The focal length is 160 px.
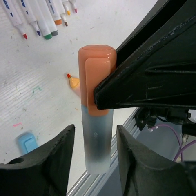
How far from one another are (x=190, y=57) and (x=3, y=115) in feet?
0.799

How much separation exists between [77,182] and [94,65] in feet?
1.124

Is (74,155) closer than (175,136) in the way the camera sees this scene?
Yes

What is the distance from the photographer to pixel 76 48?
308 millimetres

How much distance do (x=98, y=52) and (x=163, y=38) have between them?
3.6 centimetres

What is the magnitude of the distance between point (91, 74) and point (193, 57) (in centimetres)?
5.5

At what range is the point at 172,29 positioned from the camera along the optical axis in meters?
0.073

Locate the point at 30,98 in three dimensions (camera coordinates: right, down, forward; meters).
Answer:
(-0.107, 0.002, 0.258)

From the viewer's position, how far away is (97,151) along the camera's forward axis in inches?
5.10

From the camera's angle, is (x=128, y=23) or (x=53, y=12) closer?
(x=53, y=12)

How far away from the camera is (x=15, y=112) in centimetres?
24.4

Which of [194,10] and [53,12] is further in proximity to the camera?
[53,12]

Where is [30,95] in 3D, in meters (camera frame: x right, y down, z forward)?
(-0.106, -0.003, 0.257)

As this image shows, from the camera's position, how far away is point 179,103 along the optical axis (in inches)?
3.60

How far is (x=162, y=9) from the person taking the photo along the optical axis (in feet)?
0.302

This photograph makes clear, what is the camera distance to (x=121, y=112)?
449 millimetres

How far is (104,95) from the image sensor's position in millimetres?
94

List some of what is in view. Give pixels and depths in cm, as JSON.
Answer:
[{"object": "orange cap", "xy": [96, 65], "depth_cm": 9.2}]
